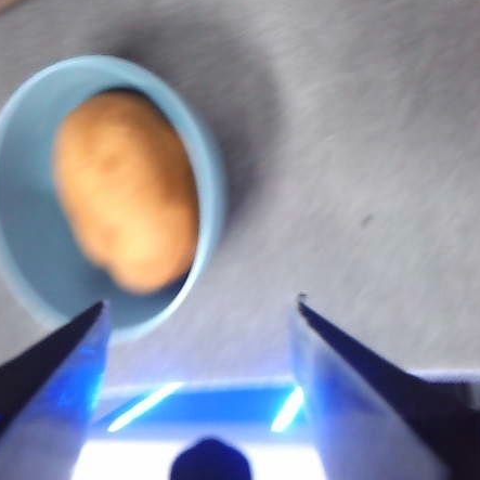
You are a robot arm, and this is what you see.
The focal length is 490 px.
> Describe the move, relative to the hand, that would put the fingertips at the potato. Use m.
Left: 0.033 m, up: 0.019 m, forward: 0.078 m.
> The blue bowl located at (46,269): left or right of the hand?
Left.
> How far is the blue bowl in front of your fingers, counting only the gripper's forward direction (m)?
0.103 m.
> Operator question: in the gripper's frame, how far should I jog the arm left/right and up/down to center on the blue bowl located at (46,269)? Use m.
Left: 0.079 m, down: 0.039 m.
